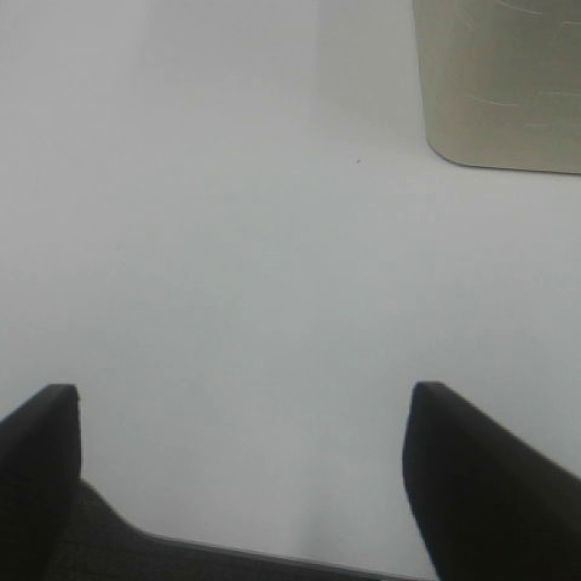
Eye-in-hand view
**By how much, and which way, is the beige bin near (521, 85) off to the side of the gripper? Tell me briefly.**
Taken left-right from the claw, the beige bin near (521, 85) is located 18.1 centimeters right.

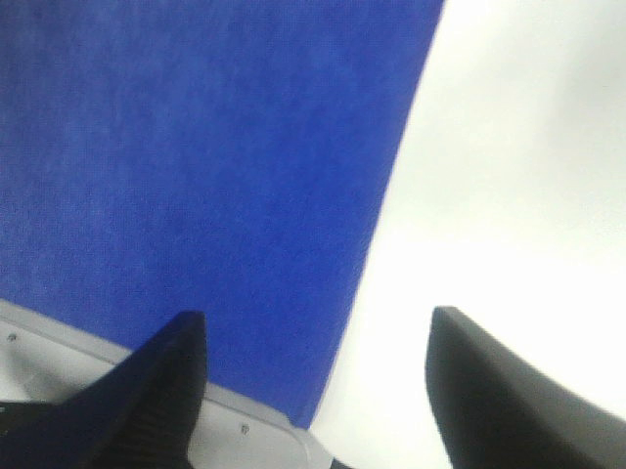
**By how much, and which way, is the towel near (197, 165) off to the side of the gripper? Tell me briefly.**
Taken left-right from the claw, the towel near (197, 165) is located 5.7 centimeters left.

